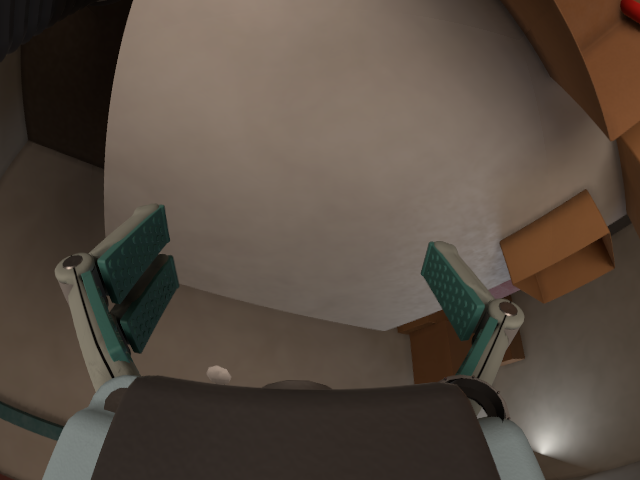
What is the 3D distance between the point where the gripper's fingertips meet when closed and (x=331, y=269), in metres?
1.008

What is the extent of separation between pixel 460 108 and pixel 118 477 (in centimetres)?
67.7

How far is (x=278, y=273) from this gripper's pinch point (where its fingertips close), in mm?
1050

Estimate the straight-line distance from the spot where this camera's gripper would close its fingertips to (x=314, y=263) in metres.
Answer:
0.964

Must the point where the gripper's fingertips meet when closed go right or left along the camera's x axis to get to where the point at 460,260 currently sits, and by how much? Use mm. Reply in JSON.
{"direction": "right", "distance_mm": 71}

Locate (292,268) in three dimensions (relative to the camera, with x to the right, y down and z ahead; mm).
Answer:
(-106, 109, 1126)

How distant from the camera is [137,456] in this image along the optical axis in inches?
0.55

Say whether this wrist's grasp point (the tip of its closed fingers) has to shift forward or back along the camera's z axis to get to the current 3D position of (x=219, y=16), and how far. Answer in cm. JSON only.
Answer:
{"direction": "forward", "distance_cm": 24.8}

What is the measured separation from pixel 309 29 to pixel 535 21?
36.8 cm

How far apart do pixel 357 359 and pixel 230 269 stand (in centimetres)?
139.4

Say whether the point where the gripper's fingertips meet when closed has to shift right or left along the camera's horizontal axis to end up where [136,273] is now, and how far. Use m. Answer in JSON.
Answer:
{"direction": "left", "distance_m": 0.059}

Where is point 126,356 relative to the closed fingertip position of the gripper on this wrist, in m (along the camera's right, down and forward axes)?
(-0.032, 0.019, -0.081)

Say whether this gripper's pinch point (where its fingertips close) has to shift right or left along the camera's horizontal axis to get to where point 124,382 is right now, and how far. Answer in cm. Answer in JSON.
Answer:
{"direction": "left", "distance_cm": 2.6}

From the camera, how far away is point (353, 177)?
2.371 ft

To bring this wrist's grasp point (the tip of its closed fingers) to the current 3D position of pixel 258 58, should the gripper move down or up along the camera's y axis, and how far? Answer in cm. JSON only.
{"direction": "up", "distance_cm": 33.5}

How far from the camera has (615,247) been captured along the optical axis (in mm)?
2171

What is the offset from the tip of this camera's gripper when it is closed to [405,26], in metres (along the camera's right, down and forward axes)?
(0.157, -0.373, 0.268)

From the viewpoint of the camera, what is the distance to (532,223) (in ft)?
2.820

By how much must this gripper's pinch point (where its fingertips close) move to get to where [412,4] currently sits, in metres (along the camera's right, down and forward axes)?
(0.163, -0.397, 0.232)

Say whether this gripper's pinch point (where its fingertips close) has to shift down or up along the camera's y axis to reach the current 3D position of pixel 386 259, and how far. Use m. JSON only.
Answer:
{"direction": "down", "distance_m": 0.066}
